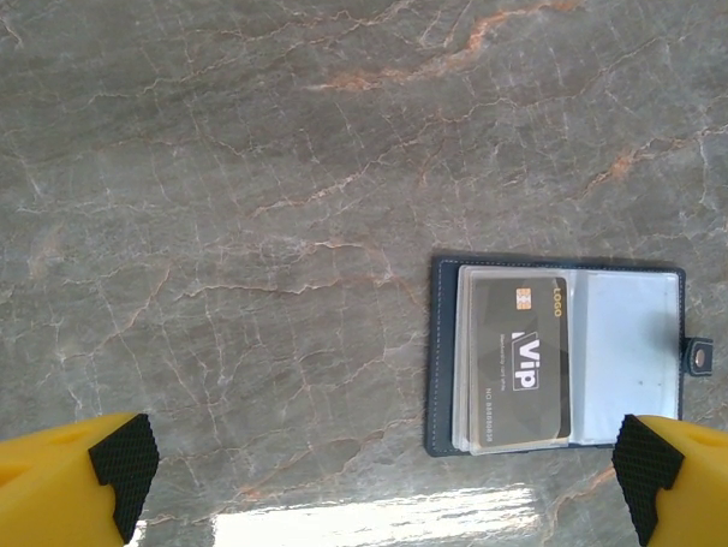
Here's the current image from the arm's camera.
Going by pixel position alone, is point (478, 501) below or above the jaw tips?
below
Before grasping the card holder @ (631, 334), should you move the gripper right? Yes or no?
yes
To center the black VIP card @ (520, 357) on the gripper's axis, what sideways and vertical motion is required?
7.1 centimetres to the right, 8.1 centimetres down
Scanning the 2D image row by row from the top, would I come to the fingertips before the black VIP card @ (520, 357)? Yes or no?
no
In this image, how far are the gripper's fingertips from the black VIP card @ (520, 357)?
roughly 17.1 centimetres
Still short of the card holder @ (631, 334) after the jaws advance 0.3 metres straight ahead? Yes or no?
no
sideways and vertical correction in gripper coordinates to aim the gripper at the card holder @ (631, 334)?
13.8 centimetres to the right, 8.0 centimetres down
